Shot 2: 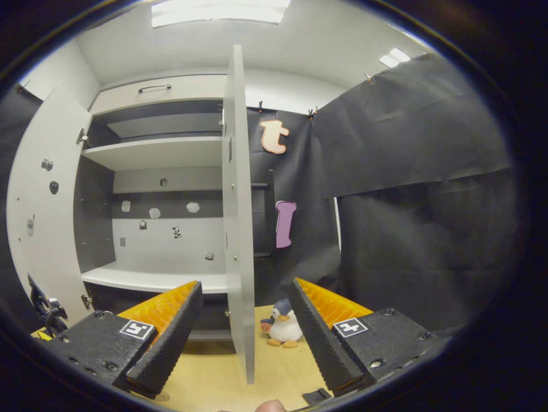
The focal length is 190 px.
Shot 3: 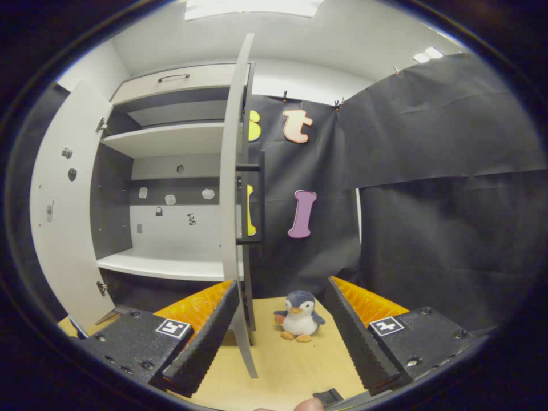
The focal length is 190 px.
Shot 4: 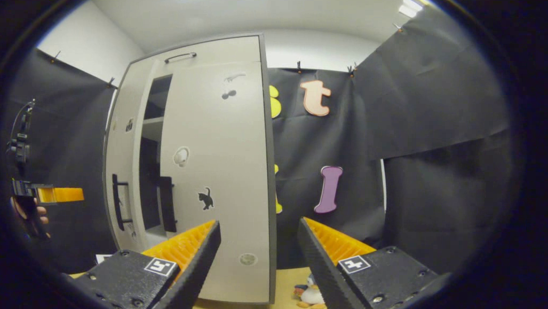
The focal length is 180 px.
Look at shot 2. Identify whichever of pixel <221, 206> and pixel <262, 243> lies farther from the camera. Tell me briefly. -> That's pixel <262, 243>.
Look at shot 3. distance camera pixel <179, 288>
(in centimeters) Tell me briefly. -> I'd say 65.8cm.
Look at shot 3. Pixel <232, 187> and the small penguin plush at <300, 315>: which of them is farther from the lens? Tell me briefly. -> The small penguin plush at <300, 315>, by depth.
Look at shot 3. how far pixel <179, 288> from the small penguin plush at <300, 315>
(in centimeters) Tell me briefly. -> roughly 53.5cm
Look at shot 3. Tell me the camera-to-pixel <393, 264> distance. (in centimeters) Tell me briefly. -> Approximately 69.9cm.
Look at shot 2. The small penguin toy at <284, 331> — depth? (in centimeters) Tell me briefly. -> Depth: 53.9cm.
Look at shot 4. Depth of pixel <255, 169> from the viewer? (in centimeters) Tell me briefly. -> The depth is 36.4cm.
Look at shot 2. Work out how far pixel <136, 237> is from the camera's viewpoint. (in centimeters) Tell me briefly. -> Roughly 55.6cm from the viewpoint.
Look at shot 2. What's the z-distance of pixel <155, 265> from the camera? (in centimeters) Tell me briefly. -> About 57.4cm from the camera.
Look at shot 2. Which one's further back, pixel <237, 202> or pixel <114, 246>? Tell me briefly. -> The more distant is pixel <114, 246>.
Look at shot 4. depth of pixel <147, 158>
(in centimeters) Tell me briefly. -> 55.4cm, roughly.
